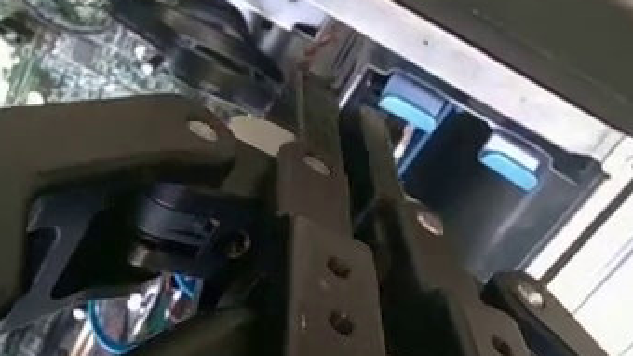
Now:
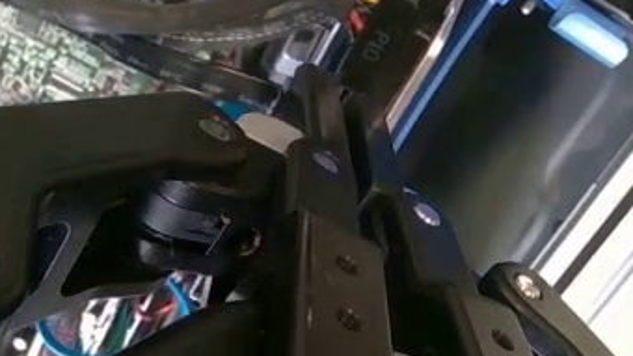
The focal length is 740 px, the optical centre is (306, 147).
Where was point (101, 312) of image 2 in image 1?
[145, 297]
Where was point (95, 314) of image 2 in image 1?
[141, 298]
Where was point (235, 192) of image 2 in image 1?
on the gripper
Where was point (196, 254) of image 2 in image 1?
on the gripper
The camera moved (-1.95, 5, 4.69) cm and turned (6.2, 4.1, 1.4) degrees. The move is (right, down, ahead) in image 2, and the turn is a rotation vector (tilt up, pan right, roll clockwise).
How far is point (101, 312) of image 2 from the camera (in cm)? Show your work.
In image 1: (145, 297)
Lens distortion: small
Without the rotation = (145, 297) rotated by (-6.2, -4.1, -1.4) degrees = (88, 391)
Parallax in y = 391 - 312 = 79 px
Pixels from centre = 391 - 147 = 244 px
Depth = (focal length × move down - pixels from centre × move ahead) / parallax = (740 × 5 - 244 × 4.69) / 79 = (3700 - 1144.36) / 79 = 2555.64 / 79 = 32.3 cm
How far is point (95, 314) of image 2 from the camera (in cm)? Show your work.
In image 1: (141, 298)
Lens distortion: small
Without the rotation = (141, 298) rotated by (-6.2, -4.1, -1.4) degrees = (84, 392)
Parallax in y = 392 - 314 = 78 px
Pixels from centre = 392 - 147 = 245 px
Depth = (focal length × move down - pixels from centre × move ahead) / parallax = (740 × 5 - 245 × 4.69) / 78 = (3700 - 1149.05) / 78 = 2550.95 / 78 = 32.7 cm
